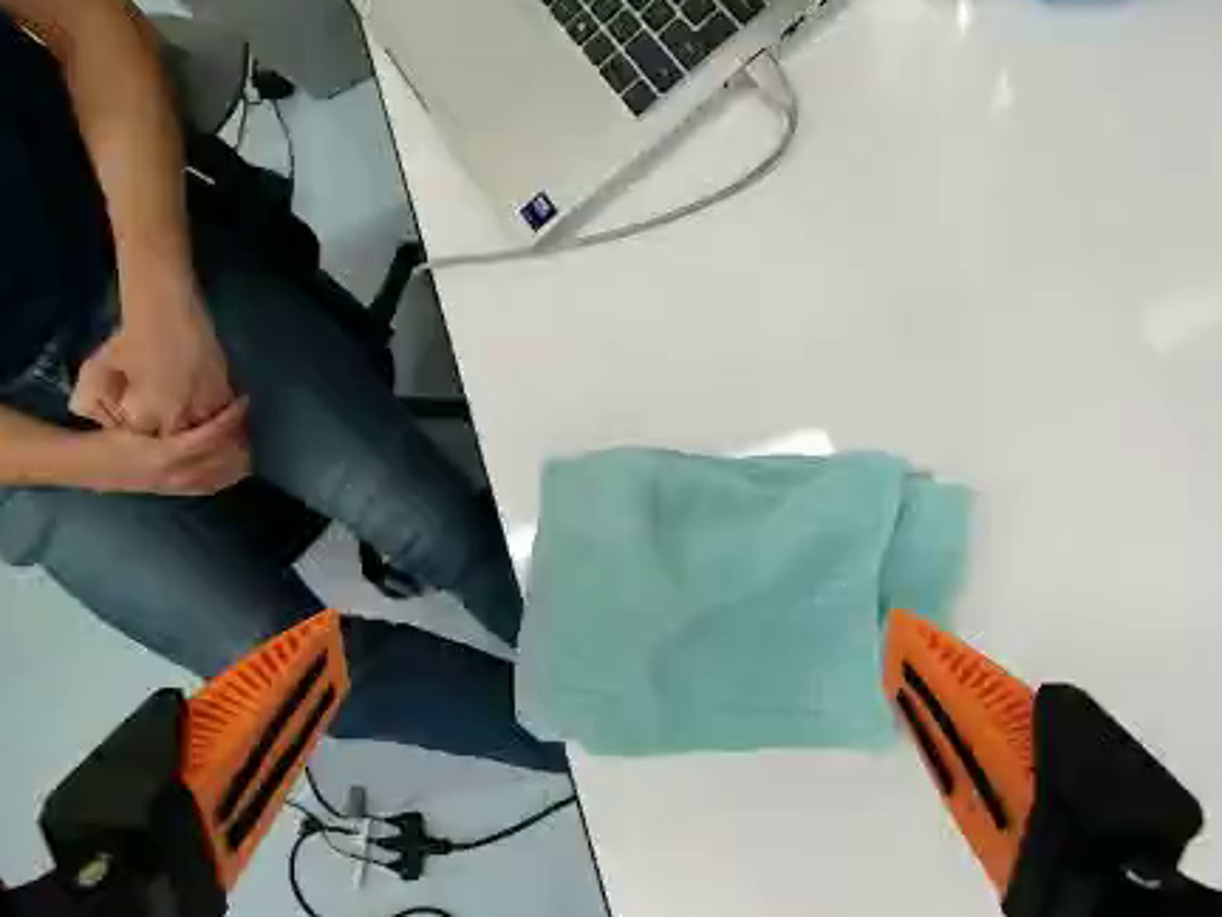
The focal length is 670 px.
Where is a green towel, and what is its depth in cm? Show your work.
Location: (711, 598)
Opposite edges: (531, 601), (949, 606)
Size in the image = √((949 − 531)² + (606 − 601)²) = 418 px
Real size ≈ 19.4 cm
Depth = focal length × real size / size in the image = 670 × 19.4 / 418 = 31.1 cm
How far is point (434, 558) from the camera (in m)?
0.692
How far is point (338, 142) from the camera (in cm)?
147.8
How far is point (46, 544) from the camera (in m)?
0.685
